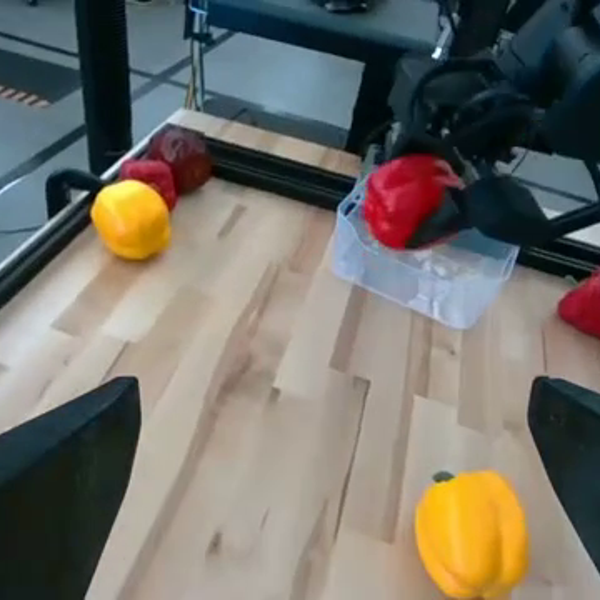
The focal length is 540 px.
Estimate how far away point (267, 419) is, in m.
0.478
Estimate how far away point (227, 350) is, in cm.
52.9
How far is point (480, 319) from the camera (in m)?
0.626
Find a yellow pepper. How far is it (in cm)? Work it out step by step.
Pixel: (472, 540)
Edge pixels: (417, 538), (525, 533)
Apparent span = √((525 - 417)² + (538 - 533)²) = 108 px
Physical span ≈ 7.3 cm
Distance = focal length × physical span / apparent span = 540 × 7.3 / 108 = 36.5 cm
